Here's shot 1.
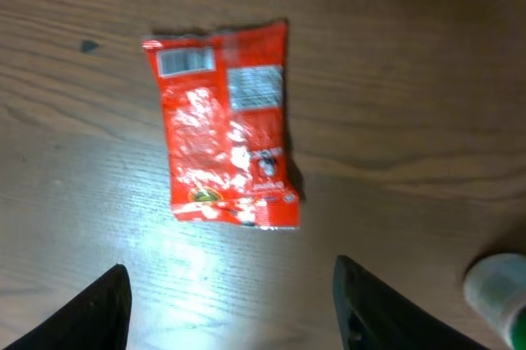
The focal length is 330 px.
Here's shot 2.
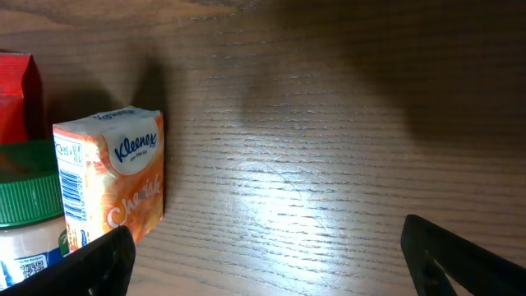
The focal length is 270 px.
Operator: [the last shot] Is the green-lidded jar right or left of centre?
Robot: left
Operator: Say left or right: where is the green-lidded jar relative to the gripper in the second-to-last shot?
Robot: right
